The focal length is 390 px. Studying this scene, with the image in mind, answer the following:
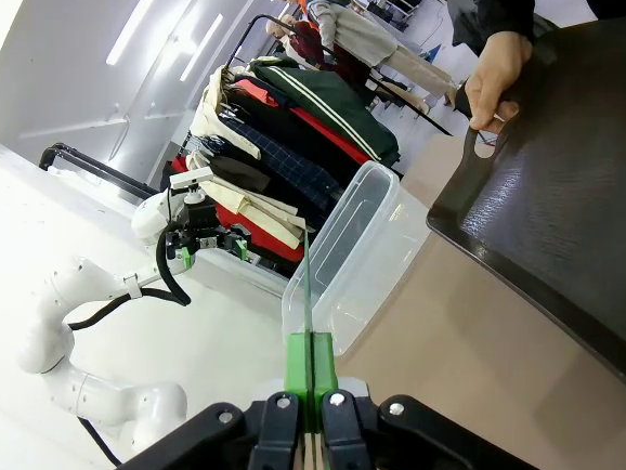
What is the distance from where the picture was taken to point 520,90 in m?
0.374

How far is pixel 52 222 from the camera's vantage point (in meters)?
1.612

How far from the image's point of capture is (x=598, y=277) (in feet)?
0.677

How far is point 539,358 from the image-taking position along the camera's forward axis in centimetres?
28.9

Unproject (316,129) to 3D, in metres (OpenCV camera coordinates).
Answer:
(0.017, -0.453, 1.638)

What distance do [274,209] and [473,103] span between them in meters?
1.492

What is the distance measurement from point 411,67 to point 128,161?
11.383 feet

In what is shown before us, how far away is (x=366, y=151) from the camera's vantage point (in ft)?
5.253

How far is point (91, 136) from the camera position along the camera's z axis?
305.9 cm

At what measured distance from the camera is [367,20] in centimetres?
269.3

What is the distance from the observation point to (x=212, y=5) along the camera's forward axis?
13.544 ft

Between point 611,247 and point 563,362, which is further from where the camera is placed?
point 563,362

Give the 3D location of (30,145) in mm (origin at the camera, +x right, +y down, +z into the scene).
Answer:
(-1902, -622, 2111)

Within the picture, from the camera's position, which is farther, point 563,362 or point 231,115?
point 231,115

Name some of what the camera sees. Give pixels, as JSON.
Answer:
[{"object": "PCB", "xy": [310, 303]}]

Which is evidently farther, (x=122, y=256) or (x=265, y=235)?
(x=265, y=235)

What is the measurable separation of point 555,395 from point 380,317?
353 mm

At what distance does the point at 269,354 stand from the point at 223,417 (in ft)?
6.248
